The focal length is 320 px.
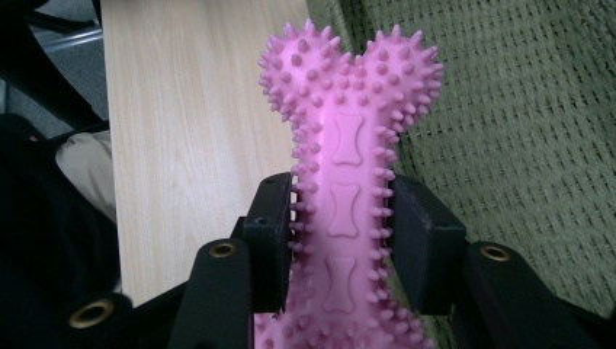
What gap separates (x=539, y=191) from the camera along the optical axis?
0.898 feet

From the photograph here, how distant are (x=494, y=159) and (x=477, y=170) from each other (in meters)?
0.02

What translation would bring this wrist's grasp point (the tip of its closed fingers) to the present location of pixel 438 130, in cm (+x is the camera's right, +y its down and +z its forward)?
(11.4, -4.8, 18.4)

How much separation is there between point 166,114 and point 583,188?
1.315 ft

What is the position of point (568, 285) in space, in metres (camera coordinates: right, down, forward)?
(0.210, 0.090, 0.252)

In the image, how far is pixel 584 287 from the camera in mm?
250

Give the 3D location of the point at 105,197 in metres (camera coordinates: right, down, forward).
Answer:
(-0.261, 0.029, 0.406)

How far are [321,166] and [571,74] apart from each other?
13.35 inches

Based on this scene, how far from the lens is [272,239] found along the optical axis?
0.07m

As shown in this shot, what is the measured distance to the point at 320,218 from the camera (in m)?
0.09

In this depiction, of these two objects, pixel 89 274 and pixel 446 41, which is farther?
pixel 89 274

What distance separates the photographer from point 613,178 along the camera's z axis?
27.1cm

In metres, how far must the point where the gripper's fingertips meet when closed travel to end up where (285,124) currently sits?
0.21

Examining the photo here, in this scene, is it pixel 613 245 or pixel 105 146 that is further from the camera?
pixel 105 146

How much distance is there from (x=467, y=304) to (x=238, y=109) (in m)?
0.30

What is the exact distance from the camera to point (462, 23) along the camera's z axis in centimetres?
32.4

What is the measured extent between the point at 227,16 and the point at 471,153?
30.1cm

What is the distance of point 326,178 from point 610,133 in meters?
0.33

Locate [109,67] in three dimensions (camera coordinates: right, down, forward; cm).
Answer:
(-22.6, -12.2, 35.8)

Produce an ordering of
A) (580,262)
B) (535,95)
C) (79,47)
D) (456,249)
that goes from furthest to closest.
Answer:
(79,47) > (535,95) > (580,262) > (456,249)

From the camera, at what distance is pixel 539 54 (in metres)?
0.31

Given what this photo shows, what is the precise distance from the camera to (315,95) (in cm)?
8.6

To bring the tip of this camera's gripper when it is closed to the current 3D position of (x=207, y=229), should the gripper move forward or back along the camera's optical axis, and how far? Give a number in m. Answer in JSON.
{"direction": "forward", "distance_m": 0.185}

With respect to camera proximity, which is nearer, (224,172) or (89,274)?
(224,172)

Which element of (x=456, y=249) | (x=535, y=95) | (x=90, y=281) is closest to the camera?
(x=456, y=249)

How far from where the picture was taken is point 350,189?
0.08 metres

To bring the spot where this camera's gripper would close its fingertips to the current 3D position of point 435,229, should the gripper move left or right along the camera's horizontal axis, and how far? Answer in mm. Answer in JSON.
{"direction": "right", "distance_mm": 19}
